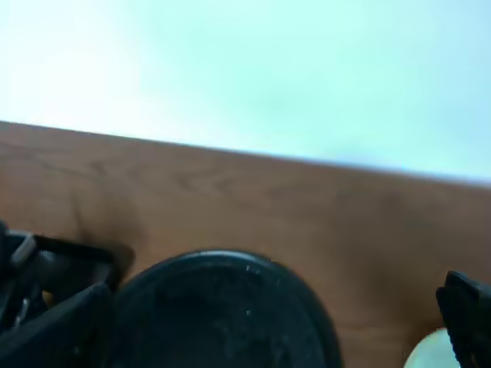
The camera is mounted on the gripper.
> does the tool need to go right to center on the tray @ (221,313)
no
> Based on the wrist camera, what up or down move of the end effector aligns it with the tray @ (221,313)?
Around 0.319 metres down, I think.
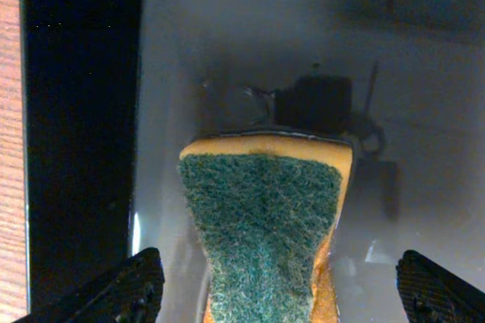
> does the tool need to go right to center on the small rectangular black tray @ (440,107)
yes
> Based on the wrist camera, what up or down move of the end effector aligns it with the small rectangular black tray?
Around 0.043 metres up, I think.
